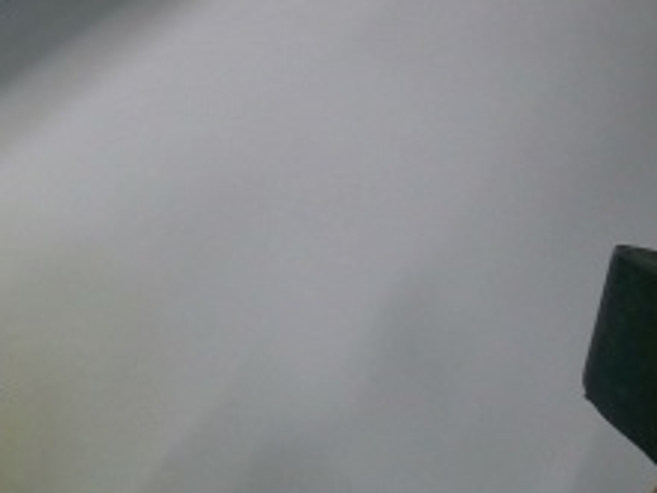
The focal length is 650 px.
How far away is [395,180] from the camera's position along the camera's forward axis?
0.608 feet

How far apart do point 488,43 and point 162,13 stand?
11.0 cm

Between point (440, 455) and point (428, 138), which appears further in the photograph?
point (428, 138)

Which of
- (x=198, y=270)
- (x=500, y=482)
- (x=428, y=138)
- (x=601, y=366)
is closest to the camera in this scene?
(x=601, y=366)

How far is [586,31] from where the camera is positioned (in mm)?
227

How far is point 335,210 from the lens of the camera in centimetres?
17.8

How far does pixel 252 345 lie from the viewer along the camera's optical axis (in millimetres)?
152

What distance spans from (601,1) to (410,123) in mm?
90

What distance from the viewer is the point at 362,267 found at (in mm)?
168

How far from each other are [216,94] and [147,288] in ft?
0.24

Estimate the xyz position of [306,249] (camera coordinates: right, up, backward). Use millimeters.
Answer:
(-6, -1, -170)

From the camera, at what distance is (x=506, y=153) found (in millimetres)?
194

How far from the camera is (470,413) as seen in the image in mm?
147

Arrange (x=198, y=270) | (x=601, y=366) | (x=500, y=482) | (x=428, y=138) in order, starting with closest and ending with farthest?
(x=601, y=366), (x=500, y=482), (x=198, y=270), (x=428, y=138)

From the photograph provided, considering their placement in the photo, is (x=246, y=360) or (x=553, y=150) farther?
(x=553, y=150)

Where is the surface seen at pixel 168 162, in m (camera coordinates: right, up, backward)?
(-0.046, 0.024, -0.184)

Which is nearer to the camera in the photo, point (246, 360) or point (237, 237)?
point (246, 360)

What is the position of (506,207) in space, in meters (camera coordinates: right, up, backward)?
(0.047, 0.010, -0.182)

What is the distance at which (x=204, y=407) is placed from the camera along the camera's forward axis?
142mm

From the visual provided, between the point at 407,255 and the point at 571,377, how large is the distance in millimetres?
48

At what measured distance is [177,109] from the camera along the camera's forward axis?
0.20 meters

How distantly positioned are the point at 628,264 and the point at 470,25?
0.15m

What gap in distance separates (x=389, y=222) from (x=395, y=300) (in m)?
0.02
